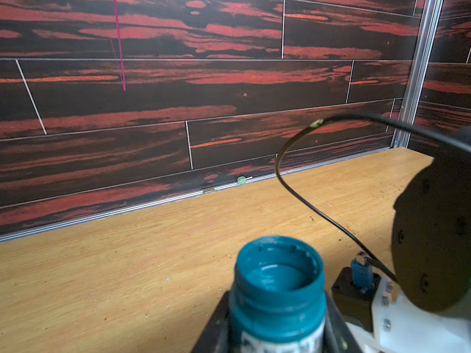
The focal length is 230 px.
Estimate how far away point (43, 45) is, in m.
0.343
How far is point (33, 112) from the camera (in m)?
0.367
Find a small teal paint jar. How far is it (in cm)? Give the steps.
Position in the image: (270, 351)
Opposite edges: (229, 304), (326, 304)
Apparent size = 326 - 229 = 97 px
Real size ≈ 2.9 cm
Depth = focal length · real size / apparent size = 230 · 2.9 / 97 = 6.9 cm
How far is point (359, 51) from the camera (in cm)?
62.7
